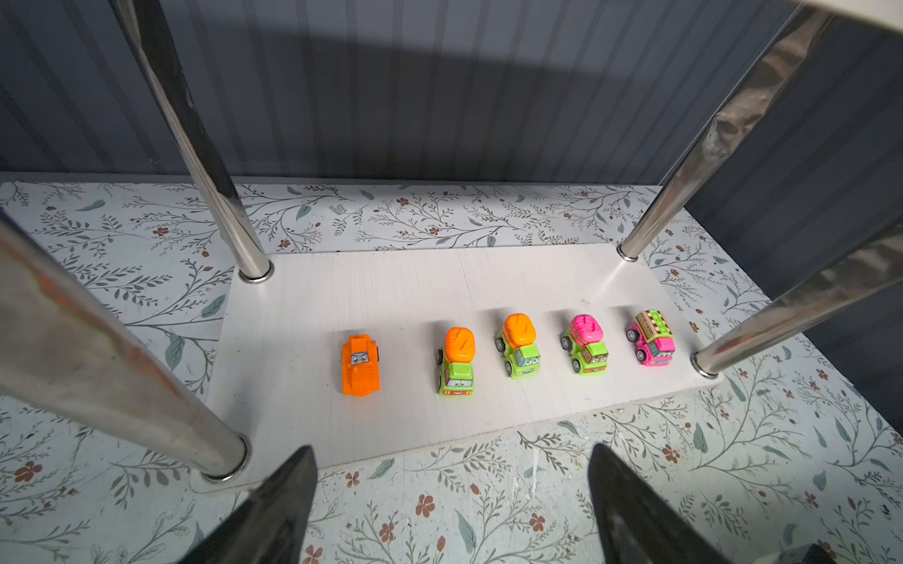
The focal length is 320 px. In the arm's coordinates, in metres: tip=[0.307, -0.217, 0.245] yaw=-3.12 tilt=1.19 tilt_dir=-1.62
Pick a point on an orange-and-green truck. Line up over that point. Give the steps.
Orange-and-green truck: pixel (515, 341)
Spot straight below the gripper: (399, 537)
Gap right in the image ≈ 0.086 m
Gap up in the image ≈ 0.127 m
Image right, in the arm's axes = (cos(yaw), sin(yaw)) = (cos(-3.12), sin(-3.12)) = (-1.000, -0.022)
Image up, in the arm's axes = (-sin(yaw), cos(yaw)) = (0.022, -1.000)
Move = gap right · image right + gap up · image up = 0.086 · (-1.000, -0.022) + 0.127 · (0.022, -1.000) = (-0.083, -0.129) m
New position = tip + move = (0.307, -0.217) + (-0.083, -0.129) = (0.224, -0.346) m
Distance to move = √((-0.083)² + (-0.129)²) = 0.153 m
Already lined up (within 0.02 m)? 0.153 ≥ 0.02, so no
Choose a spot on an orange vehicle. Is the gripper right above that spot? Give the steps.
Orange vehicle: pixel (362, 351)
Spot straight below the gripper: (399, 537)
Gap right in the image ≈ -0.046 m
Gap up in the image ≈ 0.104 m
Image right, in the arm's axes = (cos(yaw), sin(yaw)) = (cos(-3.12), sin(-3.12)) = (-1.000, -0.022)
Image up, in the arm's axes = (-sin(yaw), cos(yaw)) = (0.022, -1.000)
Move = gap right · image right + gap up · image up = -0.046 · (-1.000, -0.022) + 0.104 · (0.022, -1.000) = (0.048, -0.103) m
New position = tip + move = (0.307, -0.217) + (0.048, -0.103) = (0.355, -0.320) m
Distance to move = √(0.048² + (-0.103)²) = 0.114 m
Lined up (within 0.02 m)? 0.114 ≥ 0.02, so no
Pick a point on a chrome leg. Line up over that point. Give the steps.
Chrome leg: pixel (744, 110)
Spot straight below the gripper: (399, 537)
Gap right in the image ≈ 0.278 m
Gap up in the image ≈ 0.285 m
Image right, in the arm's axes = (cos(yaw), sin(yaw)) = (cos(-3.12), sin(-3.12)) = (-1.000, -0.022)
Image up, in the arm's axes = (-sin(yaw), cos(yaw)) = (0.022, -1.000)
Move = gap right · image right + gap up · image up = 0.278 · (-1.000, -0.022) + 0.285 · (0.022, -1.000) = (-0.272, -0.291) m
New position = tip + move = (0.307, -0.217) + (-0.272, -0.291) = (0.035, -0.508) m
Distance to move = √((-0.272)² + (-0.291)²) = 0.398 m
Already lined up (within 0.02 m)? 0.398 ≥ 0.02, so no
